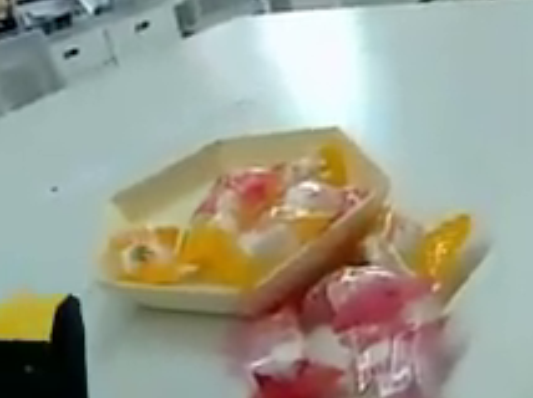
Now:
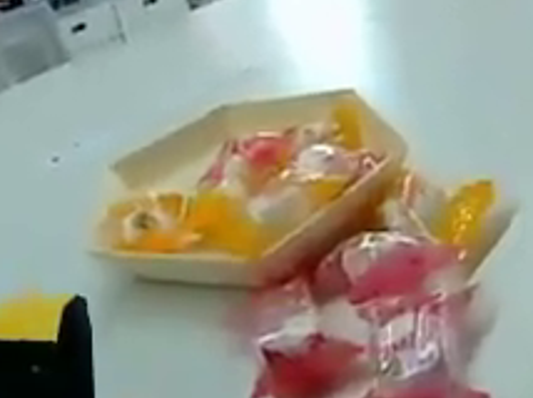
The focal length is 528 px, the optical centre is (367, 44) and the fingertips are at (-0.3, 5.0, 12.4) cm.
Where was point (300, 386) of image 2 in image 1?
out of view
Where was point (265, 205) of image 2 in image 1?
[255, 239]
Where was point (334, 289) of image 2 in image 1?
[320, 318]
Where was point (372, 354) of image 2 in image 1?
[352, 377]
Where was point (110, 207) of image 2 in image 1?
[110, 239]
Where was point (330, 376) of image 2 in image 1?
[315, 397]
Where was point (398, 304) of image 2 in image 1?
[376, 333]
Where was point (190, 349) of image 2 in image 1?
[187, 372]
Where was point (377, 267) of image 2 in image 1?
[356, 299]
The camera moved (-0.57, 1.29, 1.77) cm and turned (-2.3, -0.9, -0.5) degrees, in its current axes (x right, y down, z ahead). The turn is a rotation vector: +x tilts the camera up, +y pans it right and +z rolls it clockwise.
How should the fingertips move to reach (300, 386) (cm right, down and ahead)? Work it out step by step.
Match in image 1: out of view, so can't triangulate
Estimated depth: about 16.9 cm
Right of the camera: about -2.6 cm
Down from the camera: about 13.1 cm
From the fingertips = (right, down, depth) - fingertips = (-2.6, 13.1, 16.9) - (-0.3, 5.0, 12.4) = (-2.3, 8.1, 4.5) cm
Between the fingers? no
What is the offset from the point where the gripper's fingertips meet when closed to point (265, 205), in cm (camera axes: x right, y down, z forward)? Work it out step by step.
Match in image 1: (255, 239)
Lens distortion: too large to triangulate
Estimated depth: about 24.0 cm
Right of the camera: about -4.9 cm
Down from the camera: about 7.7 cm
From the fingertips = (right, down, depth) - fingertips = (-4.9, 7.7, 24.0) - (-0.3, 5.0, 12.4) = (-4.6, 2.7, 11.6) cm
Between the fingers? no
